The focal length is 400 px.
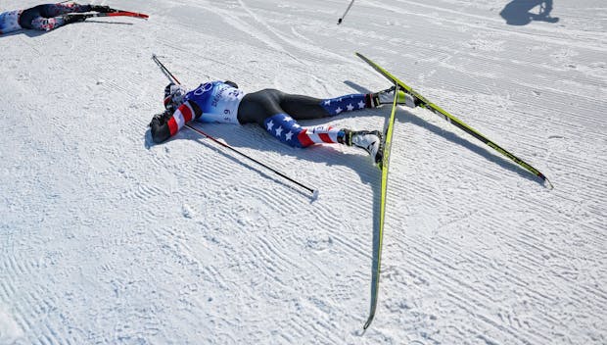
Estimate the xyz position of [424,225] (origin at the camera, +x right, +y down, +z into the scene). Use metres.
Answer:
(0.85, 0.38, 2.82)

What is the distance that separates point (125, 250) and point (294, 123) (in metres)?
1.81

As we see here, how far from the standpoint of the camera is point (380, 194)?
10.3 ft

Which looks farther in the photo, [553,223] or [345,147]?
[345,147]

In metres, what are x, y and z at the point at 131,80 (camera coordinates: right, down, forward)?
(-2.39, -1.27, 5.57)

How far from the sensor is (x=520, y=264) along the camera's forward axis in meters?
2.48

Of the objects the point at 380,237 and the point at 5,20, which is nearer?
the point at 380,237

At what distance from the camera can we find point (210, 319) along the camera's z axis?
2.38 meters

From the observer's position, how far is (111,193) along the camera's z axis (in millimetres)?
3527

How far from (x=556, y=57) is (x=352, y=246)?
13.9ft

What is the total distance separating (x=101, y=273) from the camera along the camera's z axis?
2762 mm

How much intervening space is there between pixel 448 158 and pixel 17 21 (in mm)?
8683

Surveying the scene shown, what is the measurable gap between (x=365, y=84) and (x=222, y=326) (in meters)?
3.52

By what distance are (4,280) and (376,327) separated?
8.49ft

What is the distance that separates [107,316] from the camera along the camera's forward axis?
248cm

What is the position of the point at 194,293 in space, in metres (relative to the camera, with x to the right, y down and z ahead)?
(-0.69, 0.77, 2.54)

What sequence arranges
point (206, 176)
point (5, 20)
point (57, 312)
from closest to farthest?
point (57, 312)
point (206, 176)
point (5, 20)

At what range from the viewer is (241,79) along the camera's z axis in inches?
209

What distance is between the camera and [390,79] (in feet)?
14.8

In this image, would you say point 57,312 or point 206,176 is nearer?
point 57,312

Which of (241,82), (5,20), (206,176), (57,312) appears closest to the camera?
(57,312)

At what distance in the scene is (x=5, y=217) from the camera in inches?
134

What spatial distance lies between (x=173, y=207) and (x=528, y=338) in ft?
8.50
